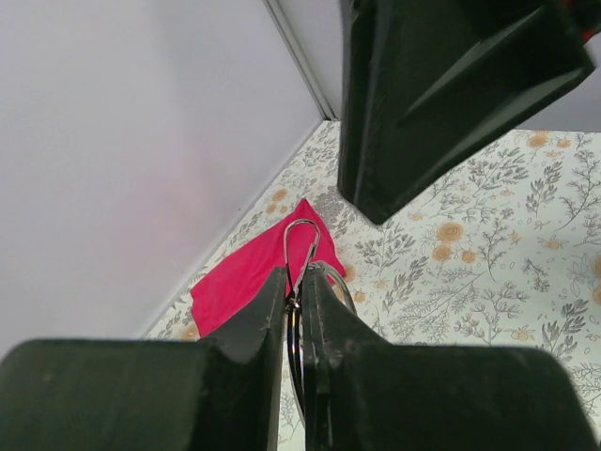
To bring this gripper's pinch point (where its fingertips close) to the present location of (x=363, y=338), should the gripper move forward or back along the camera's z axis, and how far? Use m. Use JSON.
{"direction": "back", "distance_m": 0.072}

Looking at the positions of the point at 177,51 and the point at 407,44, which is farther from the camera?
the point at 177,51

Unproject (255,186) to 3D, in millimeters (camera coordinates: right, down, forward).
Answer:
(-116, -110, 907)

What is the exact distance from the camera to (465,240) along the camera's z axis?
555 millimetres

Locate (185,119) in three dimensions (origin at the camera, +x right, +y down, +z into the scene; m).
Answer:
(-0.239, -0.226, 0.742)

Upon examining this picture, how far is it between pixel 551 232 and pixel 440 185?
7.66 inches

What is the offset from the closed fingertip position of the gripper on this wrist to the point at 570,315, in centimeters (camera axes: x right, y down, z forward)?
(32.2, 8.2, 27.9)

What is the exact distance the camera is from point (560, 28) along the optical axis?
3.93 inches

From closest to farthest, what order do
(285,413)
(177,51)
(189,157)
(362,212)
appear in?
(362,212) < (285,413) < (177,51) < (189,157)

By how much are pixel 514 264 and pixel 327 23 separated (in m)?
0.61

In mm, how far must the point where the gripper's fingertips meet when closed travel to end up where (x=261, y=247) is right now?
593

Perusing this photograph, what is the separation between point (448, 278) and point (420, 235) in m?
0.10

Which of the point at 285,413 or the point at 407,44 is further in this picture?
the point at 285,413

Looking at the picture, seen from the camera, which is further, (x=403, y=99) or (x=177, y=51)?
(x=177, y=51)

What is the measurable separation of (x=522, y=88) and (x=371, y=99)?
4.8 cm

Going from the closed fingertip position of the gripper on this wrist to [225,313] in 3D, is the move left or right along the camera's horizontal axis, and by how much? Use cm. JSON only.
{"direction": "left", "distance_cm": 13.4}

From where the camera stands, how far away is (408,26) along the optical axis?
0.10 metres

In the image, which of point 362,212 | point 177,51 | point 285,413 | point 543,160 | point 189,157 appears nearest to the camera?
point 362,212

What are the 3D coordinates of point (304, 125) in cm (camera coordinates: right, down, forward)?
(0.5, -28.0, 97.0)

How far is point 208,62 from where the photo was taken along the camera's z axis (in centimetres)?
74.5

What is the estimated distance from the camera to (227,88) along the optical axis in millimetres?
790

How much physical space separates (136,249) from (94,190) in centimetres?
14.4

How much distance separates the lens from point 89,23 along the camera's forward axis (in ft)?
1.94

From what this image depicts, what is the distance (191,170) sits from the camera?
779 mm

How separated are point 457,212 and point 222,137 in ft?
1.69

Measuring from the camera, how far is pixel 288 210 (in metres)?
0.80

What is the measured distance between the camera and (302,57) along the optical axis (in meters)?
0.89
